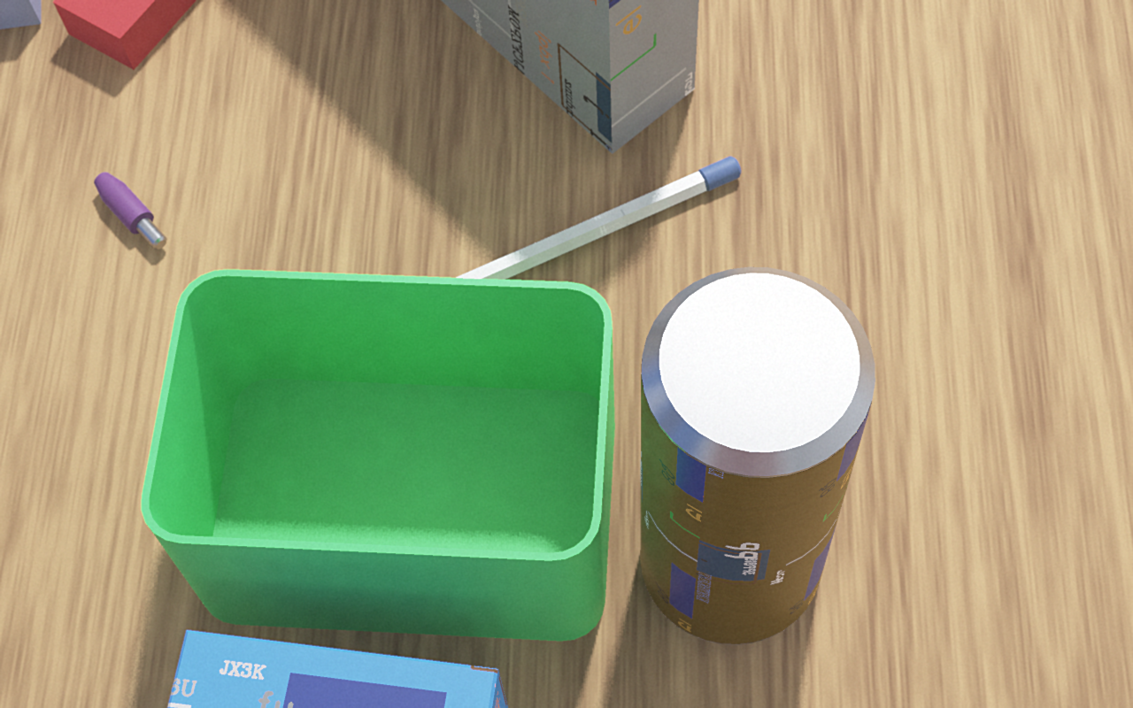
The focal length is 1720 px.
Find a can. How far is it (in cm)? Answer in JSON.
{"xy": [747, 448], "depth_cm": 37.7}
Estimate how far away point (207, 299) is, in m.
0.484
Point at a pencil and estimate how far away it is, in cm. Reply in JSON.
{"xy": [610, 221], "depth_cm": 55.2}
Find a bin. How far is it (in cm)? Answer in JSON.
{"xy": [388, 452], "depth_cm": 52.3}
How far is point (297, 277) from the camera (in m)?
0.476
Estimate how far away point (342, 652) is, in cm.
43.1
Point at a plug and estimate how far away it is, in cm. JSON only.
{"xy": [129, 209], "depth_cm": 55.8}
